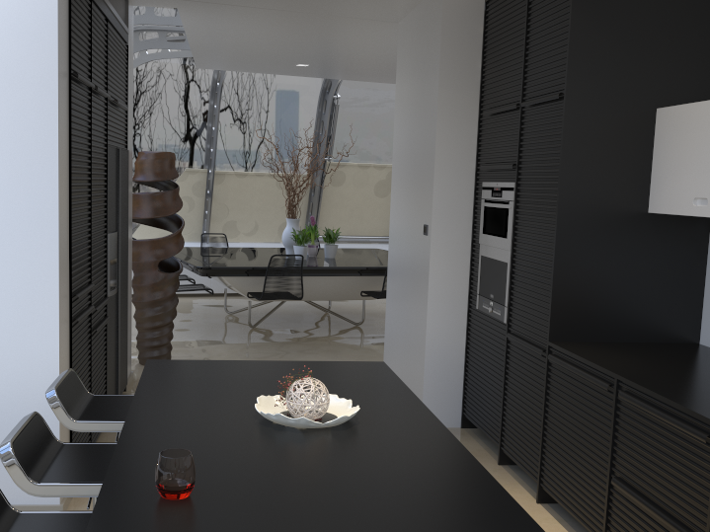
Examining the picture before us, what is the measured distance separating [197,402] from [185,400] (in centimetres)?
5

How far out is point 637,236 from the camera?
4.48 meters

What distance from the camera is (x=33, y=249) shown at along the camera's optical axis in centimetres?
393

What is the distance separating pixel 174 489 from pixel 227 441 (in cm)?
50

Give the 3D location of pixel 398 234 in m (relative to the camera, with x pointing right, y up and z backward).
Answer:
(0.34, 0.24, -6.85)

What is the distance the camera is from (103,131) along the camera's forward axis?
17.0 ft

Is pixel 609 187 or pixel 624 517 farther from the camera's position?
pixel 609 187

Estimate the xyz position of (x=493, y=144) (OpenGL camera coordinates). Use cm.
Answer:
(85, 75, -546)

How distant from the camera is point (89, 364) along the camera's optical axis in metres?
4.85

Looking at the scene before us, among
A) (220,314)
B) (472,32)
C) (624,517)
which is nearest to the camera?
(624,517)

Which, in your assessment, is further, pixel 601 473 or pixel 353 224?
pixel 353 224

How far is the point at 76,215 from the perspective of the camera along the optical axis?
4341 millimetres

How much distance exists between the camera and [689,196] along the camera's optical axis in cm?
410

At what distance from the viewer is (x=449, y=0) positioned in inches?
222

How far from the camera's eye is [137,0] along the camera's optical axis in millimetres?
6480

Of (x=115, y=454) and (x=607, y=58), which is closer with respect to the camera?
(x=115, y=454)

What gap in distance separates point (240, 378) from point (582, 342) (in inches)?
76.4

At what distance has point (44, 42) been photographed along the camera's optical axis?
12.7 ft

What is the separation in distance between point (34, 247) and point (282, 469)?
2164mm

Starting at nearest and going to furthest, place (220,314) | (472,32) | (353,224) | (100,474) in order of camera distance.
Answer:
(100,474) → (472,32) → (220,314) → (353,224)

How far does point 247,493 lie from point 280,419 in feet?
1.86

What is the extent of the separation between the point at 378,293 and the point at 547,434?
5053 millimetres

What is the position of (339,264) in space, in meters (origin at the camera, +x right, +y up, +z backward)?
(-0.17, 0.02, -9.38)
